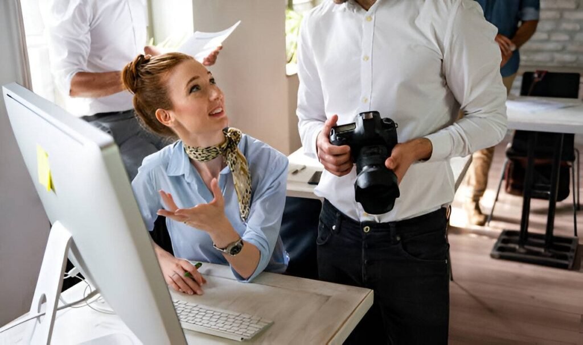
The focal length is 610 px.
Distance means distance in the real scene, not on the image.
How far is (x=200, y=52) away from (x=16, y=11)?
68 cm

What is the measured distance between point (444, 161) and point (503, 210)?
280 centimetres

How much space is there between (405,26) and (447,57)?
121mm

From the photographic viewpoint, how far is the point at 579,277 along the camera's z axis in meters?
3.09

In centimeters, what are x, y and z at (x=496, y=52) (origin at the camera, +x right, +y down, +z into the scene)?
(46, -27, 137)

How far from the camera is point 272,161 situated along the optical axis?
1.64 metres

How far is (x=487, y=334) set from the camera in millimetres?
2596

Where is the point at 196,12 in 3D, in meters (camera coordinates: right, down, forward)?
(-0.48, -0.80, 3.02)

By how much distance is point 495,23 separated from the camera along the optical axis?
3527 millimetres

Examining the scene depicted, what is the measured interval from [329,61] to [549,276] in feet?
7.19

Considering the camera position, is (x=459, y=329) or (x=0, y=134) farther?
(x=459, y=329)

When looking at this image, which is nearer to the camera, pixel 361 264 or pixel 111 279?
pixel 111 279

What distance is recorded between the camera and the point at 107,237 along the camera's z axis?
2.52 ft

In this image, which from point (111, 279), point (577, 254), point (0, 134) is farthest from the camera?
point (577, 254)

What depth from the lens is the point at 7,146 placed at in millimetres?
2150

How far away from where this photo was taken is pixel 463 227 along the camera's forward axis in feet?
12.3

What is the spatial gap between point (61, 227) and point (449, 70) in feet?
2.95

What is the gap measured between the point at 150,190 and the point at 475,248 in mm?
2340

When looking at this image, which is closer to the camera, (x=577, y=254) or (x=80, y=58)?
(x=80, y=58)

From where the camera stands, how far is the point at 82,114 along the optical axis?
2371mm

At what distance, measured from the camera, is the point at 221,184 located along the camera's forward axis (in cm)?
159

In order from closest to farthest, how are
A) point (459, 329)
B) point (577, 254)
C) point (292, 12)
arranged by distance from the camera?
point (459, 329), point (577, 254), point (292, 12)

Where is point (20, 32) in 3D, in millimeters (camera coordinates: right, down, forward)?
(-942, -488, 2102)
